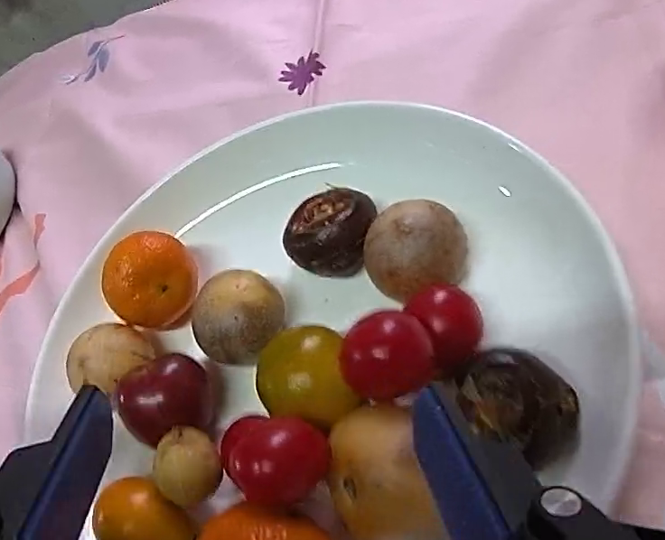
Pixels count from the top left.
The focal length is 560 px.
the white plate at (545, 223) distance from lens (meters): 0.20
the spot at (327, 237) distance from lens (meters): 0.23
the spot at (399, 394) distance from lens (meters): 0.17
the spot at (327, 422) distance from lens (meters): 0.19
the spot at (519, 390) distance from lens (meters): 0.16
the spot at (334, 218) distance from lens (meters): 0.23
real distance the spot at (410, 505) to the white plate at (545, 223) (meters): 0.12
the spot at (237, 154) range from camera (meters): 0.28
